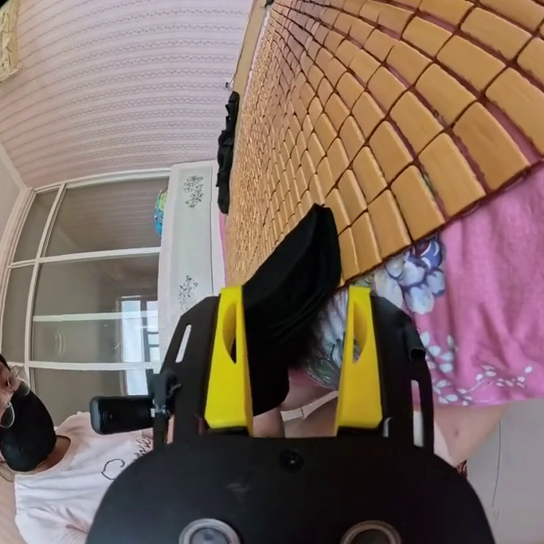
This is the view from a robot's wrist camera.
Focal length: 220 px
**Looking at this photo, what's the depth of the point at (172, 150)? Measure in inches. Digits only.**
67.9

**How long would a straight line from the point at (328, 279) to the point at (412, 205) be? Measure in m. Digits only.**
0.080

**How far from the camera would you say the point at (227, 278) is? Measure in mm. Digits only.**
1349

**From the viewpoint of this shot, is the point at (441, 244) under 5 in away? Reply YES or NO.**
YES

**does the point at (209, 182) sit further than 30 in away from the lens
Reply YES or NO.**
YES

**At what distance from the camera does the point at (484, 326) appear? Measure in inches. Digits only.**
2.3

